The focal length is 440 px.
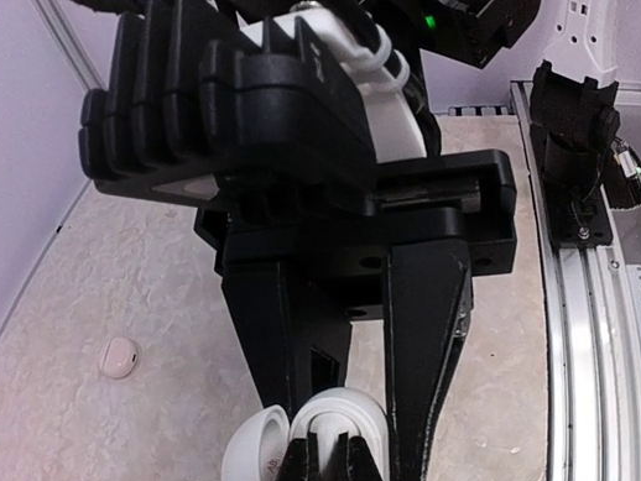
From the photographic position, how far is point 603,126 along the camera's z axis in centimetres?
33.2

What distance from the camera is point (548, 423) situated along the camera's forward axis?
0.304 metres

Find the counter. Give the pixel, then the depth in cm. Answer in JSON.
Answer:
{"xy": [72, 460], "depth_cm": 37.7}

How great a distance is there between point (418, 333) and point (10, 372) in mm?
605

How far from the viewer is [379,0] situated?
0.504 feet

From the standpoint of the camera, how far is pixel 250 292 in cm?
12.1

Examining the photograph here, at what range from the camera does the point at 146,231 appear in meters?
0.579

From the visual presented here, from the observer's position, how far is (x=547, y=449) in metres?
0.291

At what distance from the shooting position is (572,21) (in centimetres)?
29.3

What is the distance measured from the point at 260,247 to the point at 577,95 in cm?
34.6

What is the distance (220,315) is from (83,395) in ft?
0.631

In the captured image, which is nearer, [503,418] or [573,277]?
[503,418]

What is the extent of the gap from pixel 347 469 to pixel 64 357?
519 mm

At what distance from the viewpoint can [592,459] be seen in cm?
26.9

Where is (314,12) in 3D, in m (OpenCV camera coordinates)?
(-0.001, -0.038, 0.067)

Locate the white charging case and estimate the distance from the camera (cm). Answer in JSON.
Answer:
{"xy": [338, 417], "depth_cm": 9.9}

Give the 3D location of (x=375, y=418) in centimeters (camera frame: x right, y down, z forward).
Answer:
(1.3, 4.3, 9.9)

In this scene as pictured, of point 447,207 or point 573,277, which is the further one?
point 573,277

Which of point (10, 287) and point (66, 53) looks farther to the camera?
point (66, 53)
